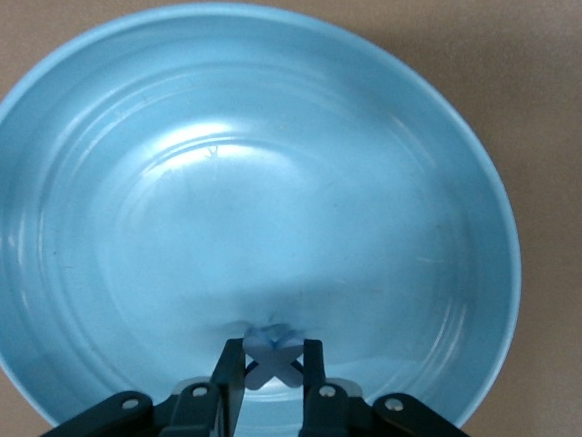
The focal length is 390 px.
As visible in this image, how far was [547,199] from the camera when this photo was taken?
143 millimetres

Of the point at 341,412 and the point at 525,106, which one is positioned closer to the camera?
the point at 341,412

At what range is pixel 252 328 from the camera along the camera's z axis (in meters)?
0.164

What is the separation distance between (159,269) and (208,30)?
0.094 meters

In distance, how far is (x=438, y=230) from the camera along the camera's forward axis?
0.469 feet

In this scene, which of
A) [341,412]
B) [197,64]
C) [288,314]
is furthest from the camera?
[288,314]

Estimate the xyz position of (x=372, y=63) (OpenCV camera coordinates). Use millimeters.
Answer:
(23, -44, 110)

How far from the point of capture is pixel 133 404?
108mm

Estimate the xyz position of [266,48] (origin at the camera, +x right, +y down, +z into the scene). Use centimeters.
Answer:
(-0.7, -5.2, 11.9)

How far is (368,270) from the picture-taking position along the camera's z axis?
15.4cm

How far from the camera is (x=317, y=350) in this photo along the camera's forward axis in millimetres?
149

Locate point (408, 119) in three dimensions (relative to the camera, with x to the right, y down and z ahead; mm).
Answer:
(37, -31, 123)

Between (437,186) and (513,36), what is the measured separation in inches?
2.14

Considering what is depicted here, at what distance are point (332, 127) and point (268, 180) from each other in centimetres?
3.0

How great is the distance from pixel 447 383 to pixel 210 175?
12.4 centimetres

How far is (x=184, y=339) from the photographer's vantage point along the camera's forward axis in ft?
0.560

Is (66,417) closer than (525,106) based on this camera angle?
No

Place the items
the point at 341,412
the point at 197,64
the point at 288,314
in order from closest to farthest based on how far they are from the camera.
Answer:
the point at 341,412
the point at 197,64
the point at 288,314

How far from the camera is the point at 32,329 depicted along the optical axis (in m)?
0.162

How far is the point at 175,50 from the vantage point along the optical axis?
123mm

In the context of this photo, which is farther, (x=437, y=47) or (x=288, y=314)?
(x=288, y=314)

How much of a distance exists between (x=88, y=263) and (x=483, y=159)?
154 millimetres

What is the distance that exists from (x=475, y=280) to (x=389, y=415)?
2.44 inches
